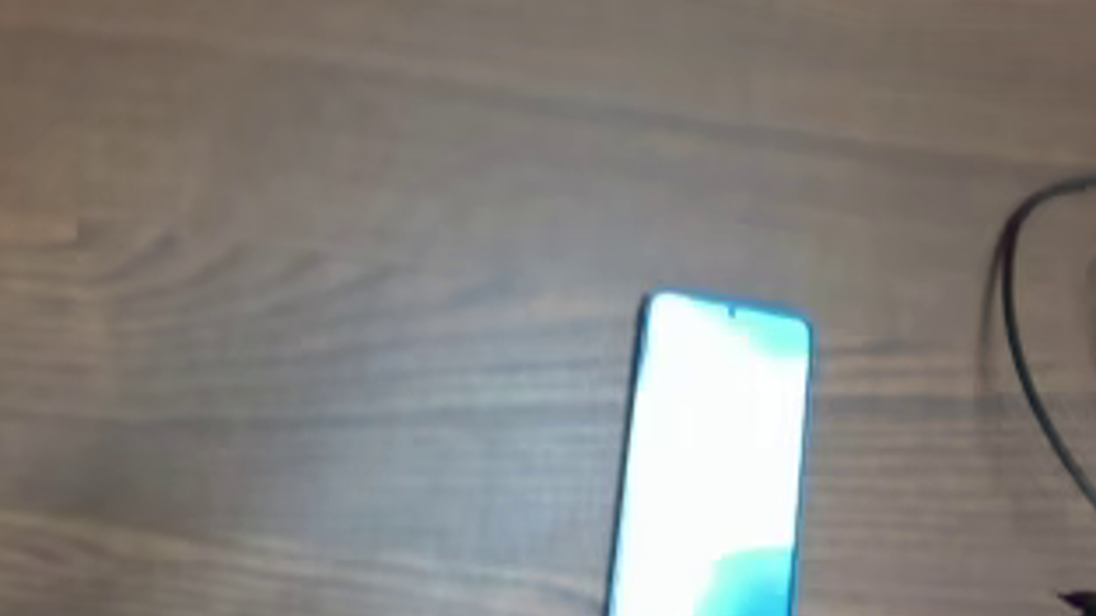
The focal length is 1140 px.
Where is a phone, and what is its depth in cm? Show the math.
Location: (730, 351)
Edge pixels: (625, 479), (799, 499)
Apparent span = √((799 - 625)² + (499 - 479)²) = 175 px
True span ≈ 7.5 cm
Distance = focal length · true span / apparent span = 1140 · 7.5 / 175 = 48.9 cm
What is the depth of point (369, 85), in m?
0.512
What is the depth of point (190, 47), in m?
0.509
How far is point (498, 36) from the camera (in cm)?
52.5
